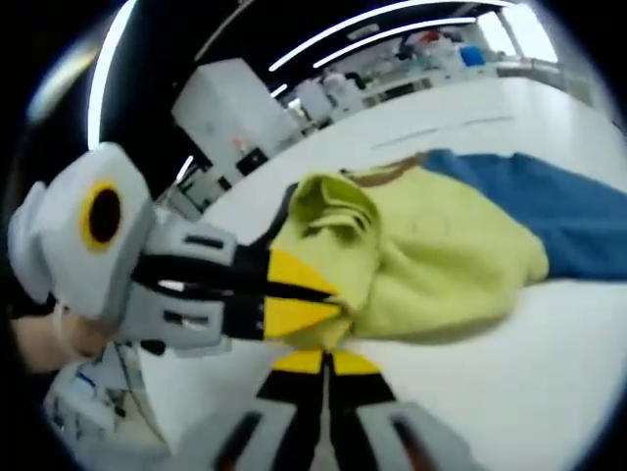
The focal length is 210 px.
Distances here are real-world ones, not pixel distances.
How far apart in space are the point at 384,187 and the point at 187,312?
0.220 meters

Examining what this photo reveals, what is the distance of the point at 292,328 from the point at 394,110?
2.274ft

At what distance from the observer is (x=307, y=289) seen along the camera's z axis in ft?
0.397

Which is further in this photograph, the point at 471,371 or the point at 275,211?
the point at 275,211

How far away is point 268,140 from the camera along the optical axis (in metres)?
2.361

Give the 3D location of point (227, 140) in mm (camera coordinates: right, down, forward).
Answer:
(-1285, -1523, 2288)

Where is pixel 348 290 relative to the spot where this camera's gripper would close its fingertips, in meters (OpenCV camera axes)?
(0.005, -0.031, 0.002)

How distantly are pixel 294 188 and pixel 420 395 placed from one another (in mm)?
284

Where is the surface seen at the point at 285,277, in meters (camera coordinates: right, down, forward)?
(-0.021, 0.014, 0.115)

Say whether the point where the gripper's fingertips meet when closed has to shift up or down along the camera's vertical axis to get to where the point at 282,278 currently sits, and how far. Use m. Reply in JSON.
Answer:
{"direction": "up", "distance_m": 0.041}

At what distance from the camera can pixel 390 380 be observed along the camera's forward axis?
97 millimetres

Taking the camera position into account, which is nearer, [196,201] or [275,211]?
[275,211]

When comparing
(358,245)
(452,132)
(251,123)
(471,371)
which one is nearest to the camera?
(471,371)

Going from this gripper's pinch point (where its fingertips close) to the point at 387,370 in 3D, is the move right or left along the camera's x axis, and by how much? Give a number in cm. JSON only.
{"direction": "right", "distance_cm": 2.7}

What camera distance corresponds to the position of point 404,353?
0.104 meters

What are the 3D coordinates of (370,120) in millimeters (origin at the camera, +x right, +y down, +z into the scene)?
(156, -425, 549)

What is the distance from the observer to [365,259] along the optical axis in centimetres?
14.0

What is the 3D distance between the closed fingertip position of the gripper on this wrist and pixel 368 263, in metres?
0.053

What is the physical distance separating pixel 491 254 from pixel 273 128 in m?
3.007

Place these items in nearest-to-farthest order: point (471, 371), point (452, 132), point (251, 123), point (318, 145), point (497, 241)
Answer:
1. point (471, 371)
2. point (497, 241)
3. point (452, 132)
4. point (318, 145)
5. point (251, 123)

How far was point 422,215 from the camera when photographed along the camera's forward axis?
15.6cm

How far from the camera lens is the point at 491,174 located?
0.143 m

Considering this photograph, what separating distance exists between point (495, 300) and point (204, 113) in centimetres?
323.1

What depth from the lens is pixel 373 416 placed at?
0.151 feet

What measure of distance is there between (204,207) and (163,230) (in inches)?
238.65

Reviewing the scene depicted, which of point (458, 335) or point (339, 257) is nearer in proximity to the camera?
point (458, 335)

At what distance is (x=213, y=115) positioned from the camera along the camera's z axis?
202.4cm
